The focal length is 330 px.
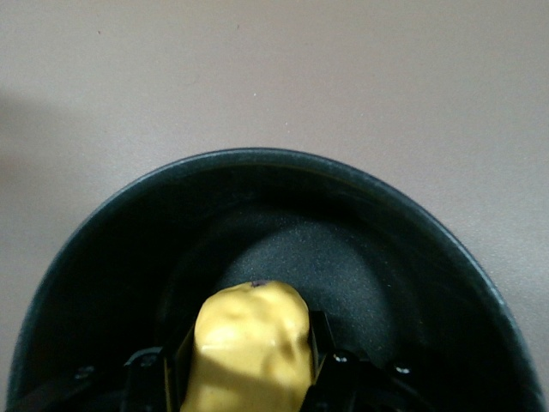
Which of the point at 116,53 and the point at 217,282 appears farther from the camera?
the point at 116,53

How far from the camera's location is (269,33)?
0.209 m

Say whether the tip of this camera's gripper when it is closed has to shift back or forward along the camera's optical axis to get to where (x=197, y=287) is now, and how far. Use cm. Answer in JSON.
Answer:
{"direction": "forward", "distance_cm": 2.6}

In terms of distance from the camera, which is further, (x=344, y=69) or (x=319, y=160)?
(x=344, y=69)

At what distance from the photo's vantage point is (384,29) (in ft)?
0.643

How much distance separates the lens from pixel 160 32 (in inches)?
8.82

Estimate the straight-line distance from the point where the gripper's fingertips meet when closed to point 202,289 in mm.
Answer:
43

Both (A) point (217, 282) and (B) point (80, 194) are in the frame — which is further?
(B) point (80, 194)

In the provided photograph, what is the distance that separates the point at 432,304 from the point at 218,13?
21.5 centimetres

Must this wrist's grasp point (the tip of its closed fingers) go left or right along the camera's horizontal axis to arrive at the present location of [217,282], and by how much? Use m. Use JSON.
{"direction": "left", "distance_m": 0.023}

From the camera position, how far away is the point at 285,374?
0.125 m

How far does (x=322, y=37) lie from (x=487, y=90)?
99mm

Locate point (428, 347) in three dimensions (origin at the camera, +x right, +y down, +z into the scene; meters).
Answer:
(0.073, 0.067, 0.159)

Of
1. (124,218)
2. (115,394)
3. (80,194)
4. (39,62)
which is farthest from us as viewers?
(39,62)

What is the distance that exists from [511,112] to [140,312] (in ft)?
0.734

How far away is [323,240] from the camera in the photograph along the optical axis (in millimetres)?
179

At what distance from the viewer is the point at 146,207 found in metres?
0.131

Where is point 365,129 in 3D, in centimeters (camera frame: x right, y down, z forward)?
(5.1, -4.5, 18.9)

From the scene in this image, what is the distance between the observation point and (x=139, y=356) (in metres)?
0.117

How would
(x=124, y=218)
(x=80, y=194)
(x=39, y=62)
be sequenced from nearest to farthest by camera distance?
(x=124, y=218) → (x=80, y=194) → (x=39, y=62)

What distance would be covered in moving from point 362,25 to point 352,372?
7.48 inches

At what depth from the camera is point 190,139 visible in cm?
20.9

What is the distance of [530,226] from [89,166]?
263 mm

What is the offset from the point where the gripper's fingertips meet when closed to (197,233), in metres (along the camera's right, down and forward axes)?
(-0.033, -0.045, 0.021)

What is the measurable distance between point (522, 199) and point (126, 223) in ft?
0.627

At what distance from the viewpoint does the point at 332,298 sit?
0.175 m

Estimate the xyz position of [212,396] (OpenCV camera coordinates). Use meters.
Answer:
(-0.024, 0.069, 0.121)
